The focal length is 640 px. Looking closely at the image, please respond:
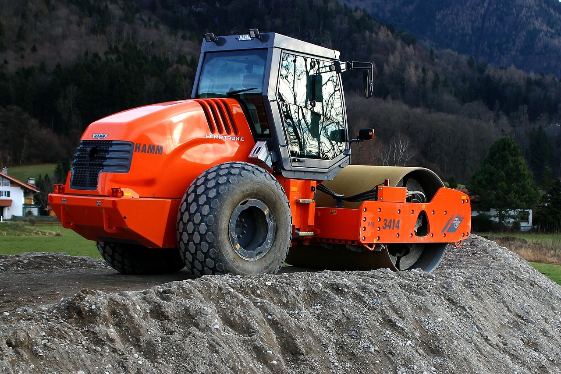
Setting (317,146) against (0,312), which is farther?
(317,146)

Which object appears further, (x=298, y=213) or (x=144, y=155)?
(x=298, y=213)

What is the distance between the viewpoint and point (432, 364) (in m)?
6.44

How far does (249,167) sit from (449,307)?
9.94 ft

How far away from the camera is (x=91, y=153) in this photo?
23.9 feet

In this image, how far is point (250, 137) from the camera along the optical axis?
8133 mm

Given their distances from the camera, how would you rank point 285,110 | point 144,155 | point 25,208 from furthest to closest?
point 25,208 > point 285,110 > point 144,155

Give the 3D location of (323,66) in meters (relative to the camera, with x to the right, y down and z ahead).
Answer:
(0.61, -1.71, 9.05)

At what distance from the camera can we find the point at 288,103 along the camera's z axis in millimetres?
8352

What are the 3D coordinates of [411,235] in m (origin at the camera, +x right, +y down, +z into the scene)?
(1.93, 0.72, 9.41)

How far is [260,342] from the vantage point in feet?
18.6

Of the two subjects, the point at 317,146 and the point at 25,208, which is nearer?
the point at 317,146

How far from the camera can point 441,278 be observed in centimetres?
869

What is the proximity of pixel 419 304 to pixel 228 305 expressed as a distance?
2.58m

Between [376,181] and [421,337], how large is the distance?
3.31 meters

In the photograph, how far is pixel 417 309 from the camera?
735 centimetres

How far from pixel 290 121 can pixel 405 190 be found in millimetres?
2158

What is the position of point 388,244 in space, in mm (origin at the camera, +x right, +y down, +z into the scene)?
(1704, 909, 10078)

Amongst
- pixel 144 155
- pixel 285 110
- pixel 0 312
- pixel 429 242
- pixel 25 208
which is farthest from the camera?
pixel 25 208

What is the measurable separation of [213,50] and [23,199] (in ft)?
240

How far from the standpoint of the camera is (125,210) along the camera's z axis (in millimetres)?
6664

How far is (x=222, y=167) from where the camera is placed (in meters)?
7.17

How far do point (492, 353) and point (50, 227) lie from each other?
36486 mm
